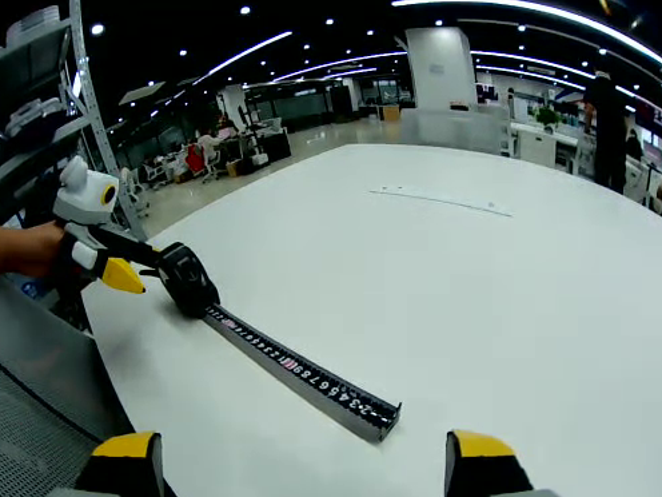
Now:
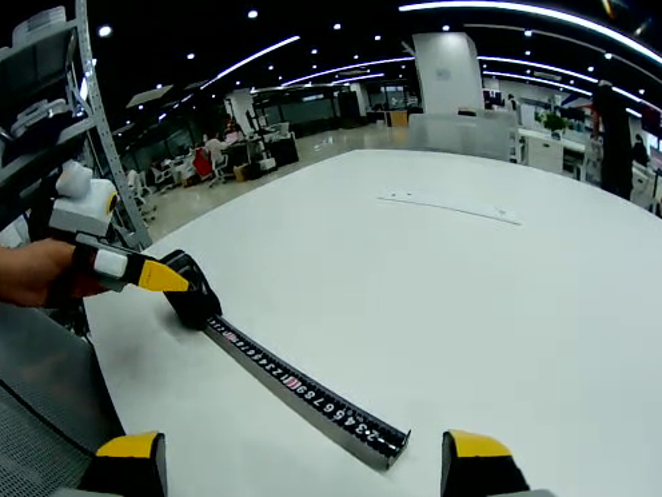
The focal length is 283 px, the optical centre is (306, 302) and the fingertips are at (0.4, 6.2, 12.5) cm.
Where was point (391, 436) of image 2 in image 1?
[383, 410]
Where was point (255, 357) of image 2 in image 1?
[253, 341]
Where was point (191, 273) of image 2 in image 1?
[190, 264]
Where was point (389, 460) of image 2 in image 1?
[381, 431]
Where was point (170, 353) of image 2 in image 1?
[169, 341]
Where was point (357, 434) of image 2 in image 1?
[351, 409]
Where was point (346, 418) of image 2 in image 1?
[340, 394]
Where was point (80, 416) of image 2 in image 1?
[85, 404]
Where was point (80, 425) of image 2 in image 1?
[86, 413]
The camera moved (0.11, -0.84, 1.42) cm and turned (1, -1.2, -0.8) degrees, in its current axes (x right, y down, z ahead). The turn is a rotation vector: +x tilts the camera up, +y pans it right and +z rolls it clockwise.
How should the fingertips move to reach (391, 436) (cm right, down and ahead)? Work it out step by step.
In image 1: (383, 410)
Lens distortion: too large to triangulate
Depth ≈ 16.7 cm
Right of the camera ≈ 5.6 cm
Down from the camera ≈ 8.9 cm
Offset = (right, down, depth) − fingertips = (5.6, 8.9, 16.7) − (0.4, 6.2, 12.5) = (5.2, 2.7, 4.2) cm
Between the fingers? no
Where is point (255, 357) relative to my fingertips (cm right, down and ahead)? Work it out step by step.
In image 1: (253, 341)
Lens distortion: small
Corrected for the turn = (253, 341) rotated by (-1, 1.2, 0.8) degrees = (258, 345)
Parallax in y = 345 − 357 = -12 px
Pixels from centre = 345 − 302 = 43 px
Depth = (focal length × move down − pixels from centre × move ahead) / parallax = (283 × (-0.84) − 43 × 1.42) / (-12) = (-237.72 − 61.06) / (-12) = -298.78 / (-12) = 24.9 cm
Right of the camera = (x − centre x) × depth / focal length = (255 − 306) × 24.9 / 283 = -4.5 cm
Down from the camera = (y − centre y) × depth / focal length = (357 − 302) × 24.9 / 283 = 4.8 cm
Offset = (right, down, depth) − fingertips = (-4.5, 4.8, 24.9) − (0.4, 6.2, 12.5) = (-4.9, -1.4, 12.4) cm
Between the fingers? no
